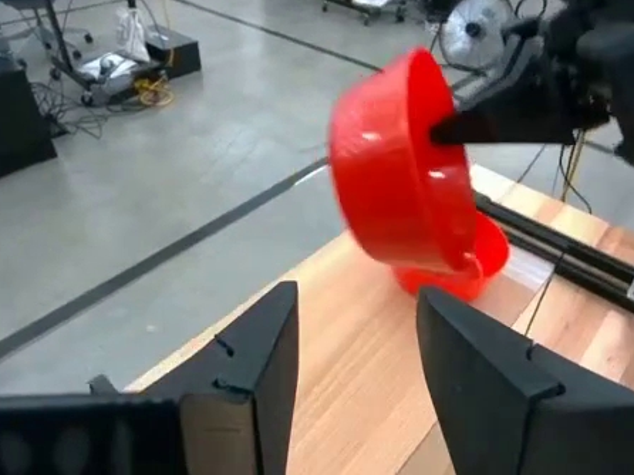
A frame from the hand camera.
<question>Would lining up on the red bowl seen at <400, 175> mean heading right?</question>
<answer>Yep.</answer>
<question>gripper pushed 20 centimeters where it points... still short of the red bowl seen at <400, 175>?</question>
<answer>Nope.</answer>
